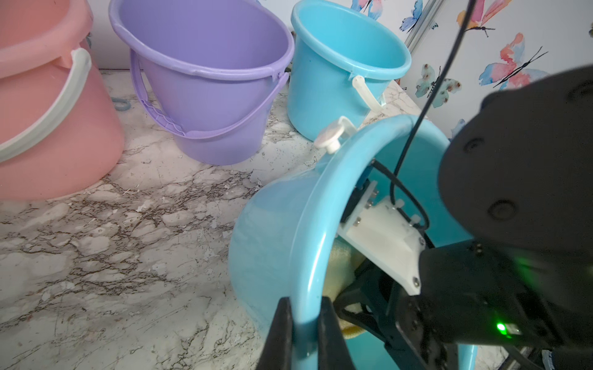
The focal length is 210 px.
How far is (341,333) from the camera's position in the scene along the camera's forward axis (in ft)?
0.245

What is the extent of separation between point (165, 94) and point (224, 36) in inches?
6.44

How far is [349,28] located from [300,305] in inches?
19.32

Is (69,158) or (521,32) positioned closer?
(69,158)

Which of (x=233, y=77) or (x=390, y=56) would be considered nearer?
(x=233, y=77)

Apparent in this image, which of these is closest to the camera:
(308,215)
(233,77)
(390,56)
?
(308,215)

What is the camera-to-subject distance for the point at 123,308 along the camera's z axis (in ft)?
0.762

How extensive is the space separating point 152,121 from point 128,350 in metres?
0.319

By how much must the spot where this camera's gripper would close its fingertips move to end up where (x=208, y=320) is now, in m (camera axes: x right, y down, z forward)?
(-0.108, 0.096, 0.151)

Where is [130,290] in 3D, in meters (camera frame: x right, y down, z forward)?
(-0.196, 0.111, 0.241)

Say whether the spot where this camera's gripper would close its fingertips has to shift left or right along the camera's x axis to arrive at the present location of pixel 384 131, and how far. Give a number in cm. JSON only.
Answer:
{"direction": "right", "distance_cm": 4.5}

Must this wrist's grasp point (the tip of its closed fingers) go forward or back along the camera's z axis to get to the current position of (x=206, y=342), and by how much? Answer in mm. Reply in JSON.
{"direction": "forward", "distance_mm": 141}

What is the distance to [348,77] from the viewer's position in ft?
1.005

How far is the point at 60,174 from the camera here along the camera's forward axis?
238 millimetres

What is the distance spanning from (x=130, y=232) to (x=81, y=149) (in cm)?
10.5

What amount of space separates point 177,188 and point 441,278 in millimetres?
338

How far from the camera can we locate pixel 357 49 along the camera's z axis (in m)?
0.430

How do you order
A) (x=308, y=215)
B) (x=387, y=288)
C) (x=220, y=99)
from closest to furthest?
(x=308, y=215) < (x=387, y=288) < (x=220, y=99)

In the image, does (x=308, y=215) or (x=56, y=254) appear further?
(x=56, y=254)

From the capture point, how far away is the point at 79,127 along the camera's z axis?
0.220 meters

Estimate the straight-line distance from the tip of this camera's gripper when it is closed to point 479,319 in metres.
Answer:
0.098

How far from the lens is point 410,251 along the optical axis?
0.472 ft

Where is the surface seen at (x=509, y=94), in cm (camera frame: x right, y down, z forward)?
(7.8, -3.3, 7.8)

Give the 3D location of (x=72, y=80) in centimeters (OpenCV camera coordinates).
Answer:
(-19.5, -8.8, 17.8)

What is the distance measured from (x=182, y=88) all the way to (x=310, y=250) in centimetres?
23.1

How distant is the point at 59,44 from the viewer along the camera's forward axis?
0.558 feet

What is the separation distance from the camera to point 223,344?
239 millimetres
